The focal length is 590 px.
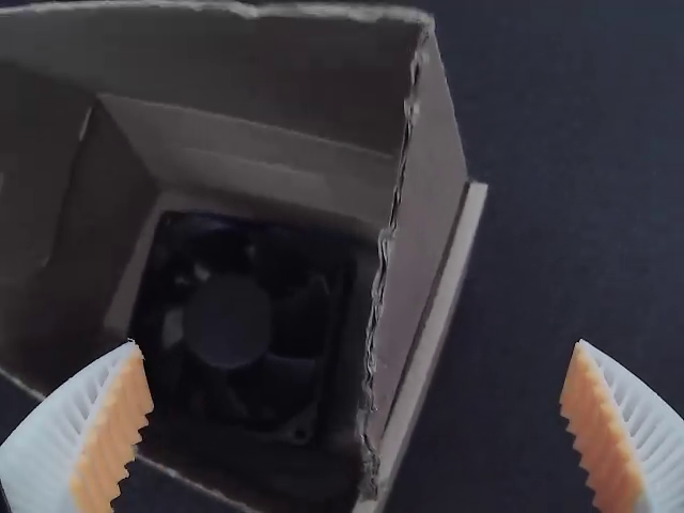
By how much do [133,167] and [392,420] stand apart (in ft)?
0.625

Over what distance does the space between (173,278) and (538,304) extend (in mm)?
177

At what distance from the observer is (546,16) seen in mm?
346

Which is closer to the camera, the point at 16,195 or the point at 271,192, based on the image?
the point at 16,195

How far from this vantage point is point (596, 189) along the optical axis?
29.4 cm

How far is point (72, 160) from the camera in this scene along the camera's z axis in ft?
0.765

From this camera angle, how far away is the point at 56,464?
0.294 feet

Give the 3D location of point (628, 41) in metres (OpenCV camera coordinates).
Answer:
(0.193, -0.158, 0.334)

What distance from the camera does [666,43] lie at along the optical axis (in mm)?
332

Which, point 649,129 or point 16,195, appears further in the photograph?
point 649,129

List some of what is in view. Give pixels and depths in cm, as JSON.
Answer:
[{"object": "fan", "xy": [251, 326], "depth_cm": 25.4}]

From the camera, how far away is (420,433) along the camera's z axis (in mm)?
257

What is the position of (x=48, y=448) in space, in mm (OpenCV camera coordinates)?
(-57, 34, 92)

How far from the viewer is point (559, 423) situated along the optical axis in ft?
0.822

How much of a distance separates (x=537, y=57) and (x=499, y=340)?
0.606ft

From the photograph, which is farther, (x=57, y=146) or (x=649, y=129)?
(x=649, y=129)

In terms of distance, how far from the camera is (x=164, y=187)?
0.308 metres

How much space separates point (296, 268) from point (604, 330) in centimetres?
15.4
